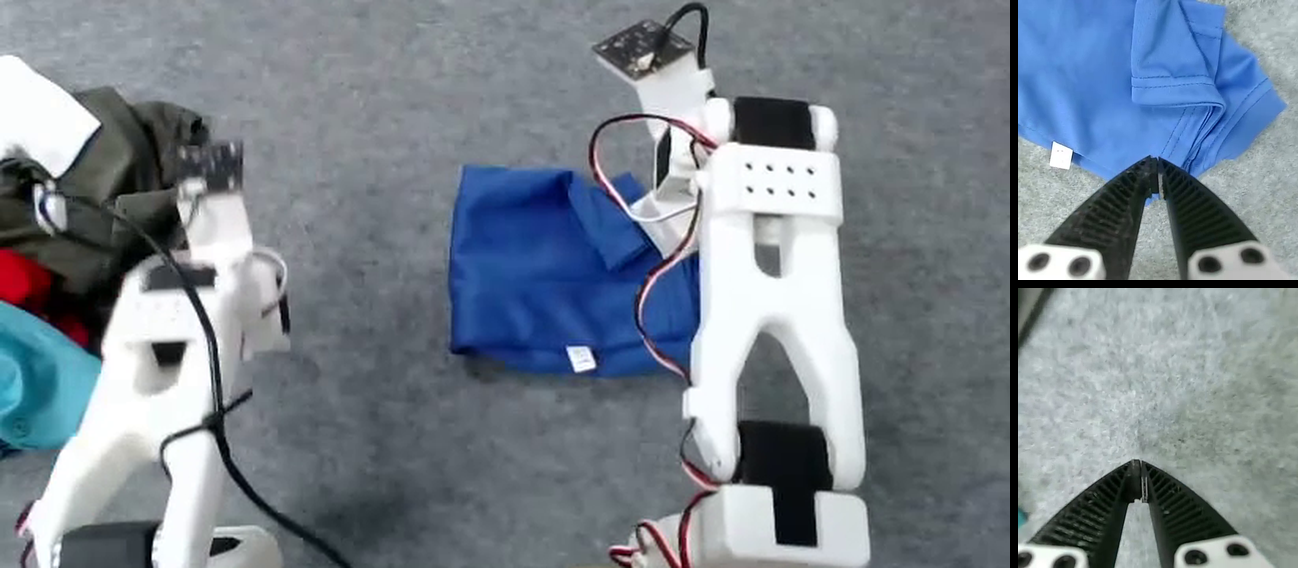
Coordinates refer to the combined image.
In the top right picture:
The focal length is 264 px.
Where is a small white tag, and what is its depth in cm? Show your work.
Location: (1061, 155)
Endpoints: (1051, 154), (1071, 157)
Span in the image = sqrt((1071 - 1051)^2 + (157 - 154)^2) = 20 px
True span ≈ 1.6 cm
Distance = focal length * true span / span in the image = 264 * 1.6 / 20 = 21.1 cm
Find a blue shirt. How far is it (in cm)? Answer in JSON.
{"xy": [1069, 76], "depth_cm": 19.0}
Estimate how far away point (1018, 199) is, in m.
0.227
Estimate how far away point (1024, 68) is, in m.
0.188
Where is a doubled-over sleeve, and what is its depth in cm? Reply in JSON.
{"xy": [1168, 64], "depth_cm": 17.9}
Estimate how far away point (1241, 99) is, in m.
0.193
